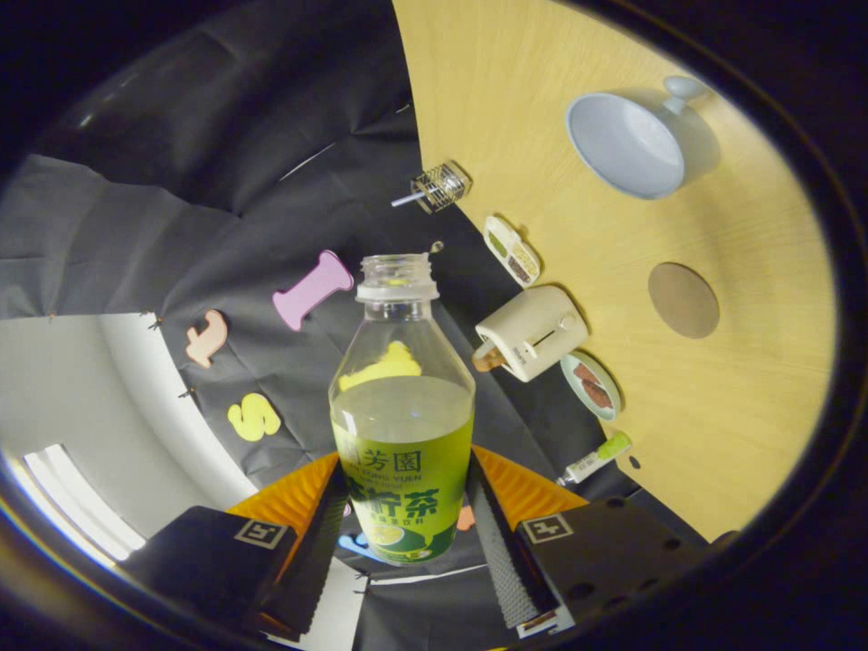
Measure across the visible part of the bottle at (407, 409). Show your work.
True span ≈ 5.1 cm
Edges: (331, 409), (473, 409)
Apparent span = 473 - 331 = 142 px
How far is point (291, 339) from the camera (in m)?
0.92
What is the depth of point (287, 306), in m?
0.90
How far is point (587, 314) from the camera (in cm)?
55.4
